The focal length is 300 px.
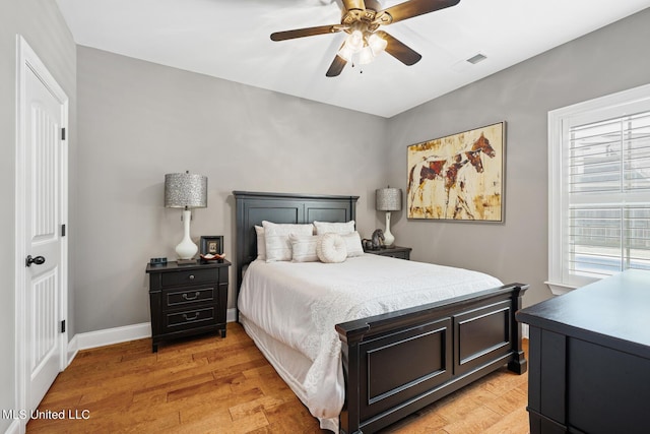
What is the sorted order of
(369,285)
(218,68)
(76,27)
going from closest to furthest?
(369,285) → (76,27) → (218,68)

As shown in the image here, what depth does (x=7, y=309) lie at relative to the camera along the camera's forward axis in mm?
1549

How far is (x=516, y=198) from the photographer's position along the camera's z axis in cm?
313

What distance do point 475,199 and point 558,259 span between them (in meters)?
1.00

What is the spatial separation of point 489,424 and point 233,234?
2.85m

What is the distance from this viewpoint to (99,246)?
113 inches

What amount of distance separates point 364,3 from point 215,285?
2617 mm

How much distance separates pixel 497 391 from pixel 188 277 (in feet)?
8.74

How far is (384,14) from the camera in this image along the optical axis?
1.91 metres

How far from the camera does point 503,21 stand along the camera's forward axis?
2430 mm

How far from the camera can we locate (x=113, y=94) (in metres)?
2.93

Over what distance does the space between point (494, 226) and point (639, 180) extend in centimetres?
120

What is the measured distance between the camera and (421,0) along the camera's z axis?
5.80 ft

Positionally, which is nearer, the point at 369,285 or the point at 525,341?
the point at 369,285

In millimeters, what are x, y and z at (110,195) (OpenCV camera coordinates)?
(-2059, -204, 2912)

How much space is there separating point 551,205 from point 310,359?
2.61m

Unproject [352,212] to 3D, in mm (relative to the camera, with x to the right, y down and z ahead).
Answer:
(393, -57, 4273)

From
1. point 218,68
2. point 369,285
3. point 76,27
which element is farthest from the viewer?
point 218,68

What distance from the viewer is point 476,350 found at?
2170 millimetres

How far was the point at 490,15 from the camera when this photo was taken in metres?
2.36

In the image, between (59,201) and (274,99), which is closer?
(59,201)

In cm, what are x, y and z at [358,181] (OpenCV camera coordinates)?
(49, -53, 454)
